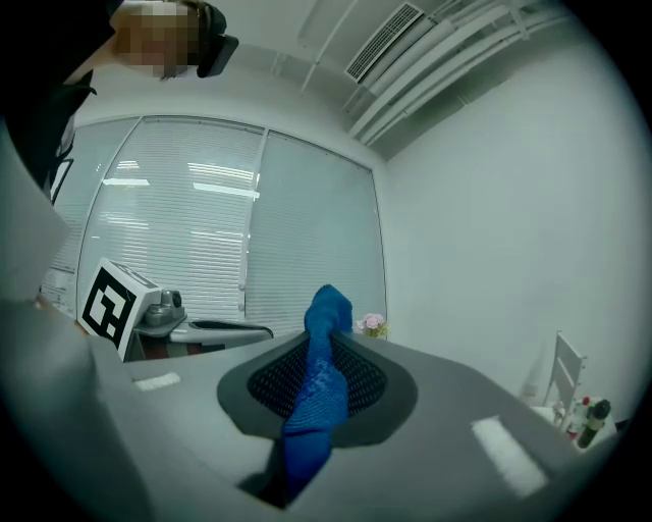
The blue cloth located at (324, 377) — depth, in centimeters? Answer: Looking through the camera, the blue cloth located at (324, 377) is about 7.9 centimeters away.
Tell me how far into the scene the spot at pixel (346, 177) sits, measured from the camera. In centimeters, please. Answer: The spot at pixel (346, 177) sits 130.7 centimeters from the camera.
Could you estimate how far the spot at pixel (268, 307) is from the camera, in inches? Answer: The spot at pixel (268, 307) sits 32.2 inches from the camera.
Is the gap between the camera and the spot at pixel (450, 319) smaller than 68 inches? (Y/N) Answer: Y
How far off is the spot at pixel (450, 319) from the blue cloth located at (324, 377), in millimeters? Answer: The distance separating the blue cloth located at (324, 377) and the spot at pixel (450, 319) is roughly 1194 millimeters.
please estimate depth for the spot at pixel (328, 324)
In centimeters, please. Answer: From the viewpoint of this photo, the spot at pixel (328, 324) is 10.3 centimeters away.
